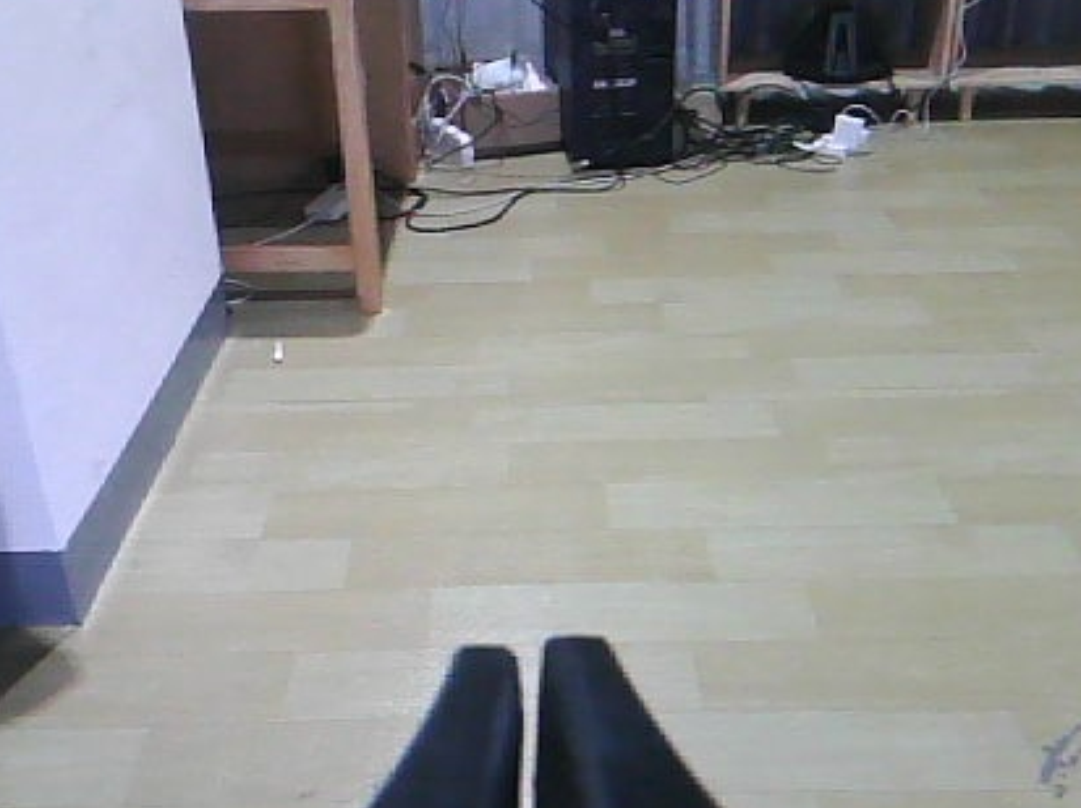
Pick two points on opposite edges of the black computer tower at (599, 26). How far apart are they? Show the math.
Real size ≈ 30.9 cm
Endpoints: (548, 26), (676, 26)
Apparent size = 676 − 548 = 128 px
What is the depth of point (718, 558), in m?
1.697
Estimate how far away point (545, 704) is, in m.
0.105
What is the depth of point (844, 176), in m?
3.053
